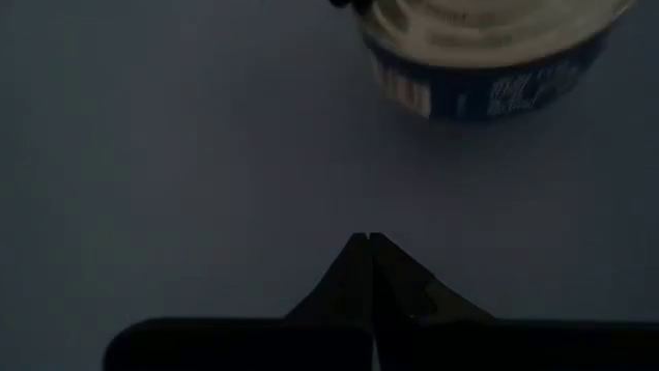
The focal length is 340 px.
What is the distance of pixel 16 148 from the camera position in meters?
0.206

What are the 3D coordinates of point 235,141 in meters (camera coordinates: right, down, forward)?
(-0.049, -0.023, 0.176)

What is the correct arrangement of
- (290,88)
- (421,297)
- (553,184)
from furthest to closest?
(290,88) → (553,184) → (421,297)

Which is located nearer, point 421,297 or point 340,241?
point 421,297

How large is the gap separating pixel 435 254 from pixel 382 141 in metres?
0.058

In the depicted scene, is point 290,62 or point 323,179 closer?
point 323,179

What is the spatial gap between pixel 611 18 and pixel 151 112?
0.211 metres

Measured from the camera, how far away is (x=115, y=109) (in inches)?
8.09

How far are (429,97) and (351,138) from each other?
60 millimetres

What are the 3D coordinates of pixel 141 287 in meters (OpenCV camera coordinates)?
(-0.083, 0.045, 0.148)

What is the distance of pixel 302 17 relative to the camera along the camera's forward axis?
212 mm

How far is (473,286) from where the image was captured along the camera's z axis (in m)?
0.119

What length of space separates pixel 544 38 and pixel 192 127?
6.50 inches

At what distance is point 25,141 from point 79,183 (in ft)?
0.204

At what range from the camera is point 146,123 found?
0.195 m

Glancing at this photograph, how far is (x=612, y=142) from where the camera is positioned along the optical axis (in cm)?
13.9

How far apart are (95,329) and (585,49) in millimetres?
205

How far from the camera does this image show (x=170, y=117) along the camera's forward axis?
193 mm

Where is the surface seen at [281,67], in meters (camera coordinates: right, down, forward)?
(-0.028, -0.068, 0.195)

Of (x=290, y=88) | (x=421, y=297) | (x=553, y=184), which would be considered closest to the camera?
(x=421, y=297)

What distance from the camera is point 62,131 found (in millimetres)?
206

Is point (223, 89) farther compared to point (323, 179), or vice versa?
point (223, 89)

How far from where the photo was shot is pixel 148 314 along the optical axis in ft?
0.466
